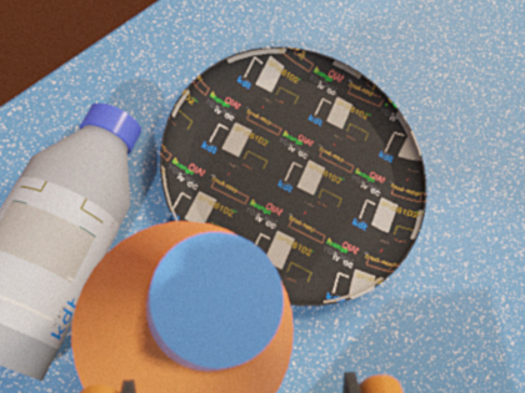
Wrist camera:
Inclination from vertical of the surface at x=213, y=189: 90 deg
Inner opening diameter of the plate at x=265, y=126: 0.16 m
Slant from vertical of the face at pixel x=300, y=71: 67 deg
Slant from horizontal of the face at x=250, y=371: 61 deg
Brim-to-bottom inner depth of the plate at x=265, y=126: 0.01 m
